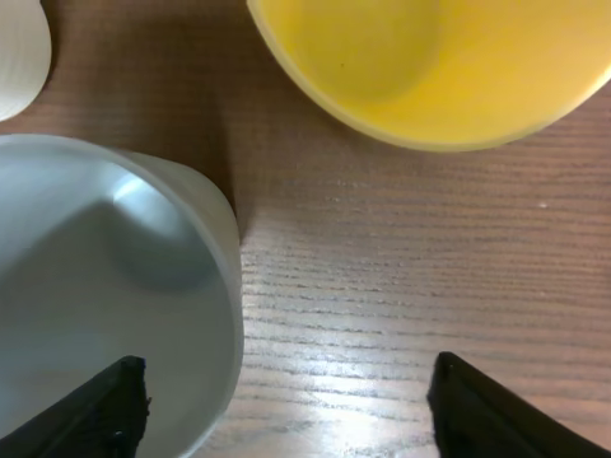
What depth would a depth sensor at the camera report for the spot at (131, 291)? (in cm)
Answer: About 15.6cm.
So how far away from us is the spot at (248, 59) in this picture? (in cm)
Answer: About 14.8cm.
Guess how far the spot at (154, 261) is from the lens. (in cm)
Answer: About 16.1cm.
